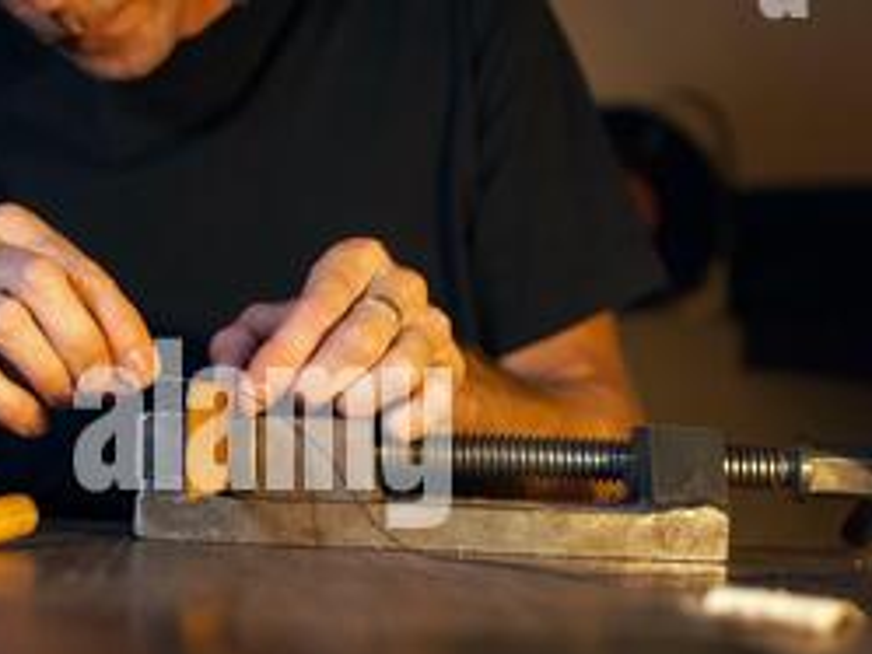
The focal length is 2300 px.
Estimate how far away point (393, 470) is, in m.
0.968
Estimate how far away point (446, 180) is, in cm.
144.0
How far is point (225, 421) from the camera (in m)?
0.956
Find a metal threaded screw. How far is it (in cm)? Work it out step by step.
Position in the image: (593, 459)
Endpoints: (418, 452), (800, 470)
Apparent span = sqrt((800 - 418)**2 + (470 - 452)**2) = 382 px
Actual span ~ 16.1 cm
Distance = focal length * actual span / apparent span = 2300 * 16.1 / 382 = 96.9 cm
